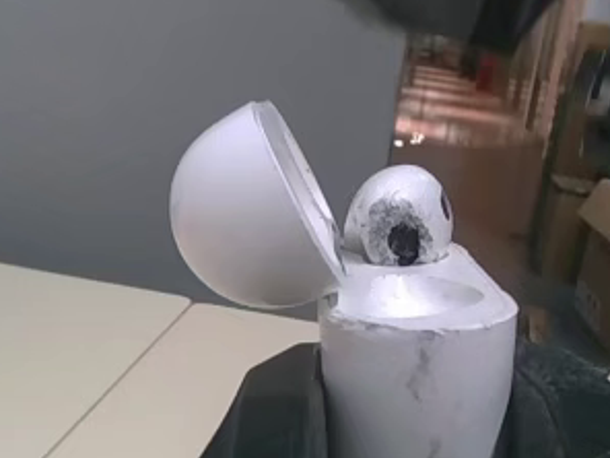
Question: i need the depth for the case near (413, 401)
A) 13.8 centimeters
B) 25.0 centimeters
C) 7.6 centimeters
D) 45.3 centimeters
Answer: C)

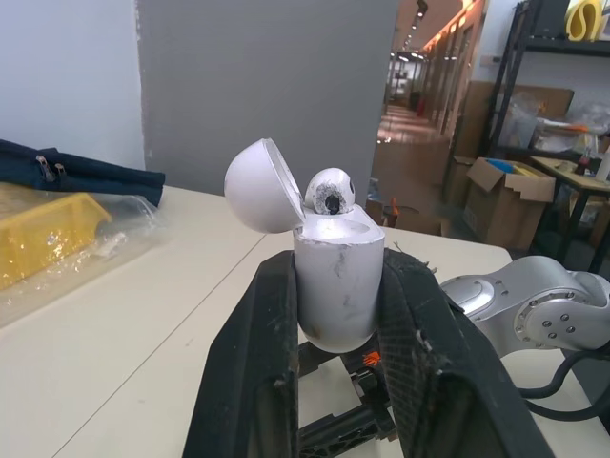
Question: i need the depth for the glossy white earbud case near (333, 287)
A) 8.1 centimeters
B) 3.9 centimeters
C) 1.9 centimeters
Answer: A)

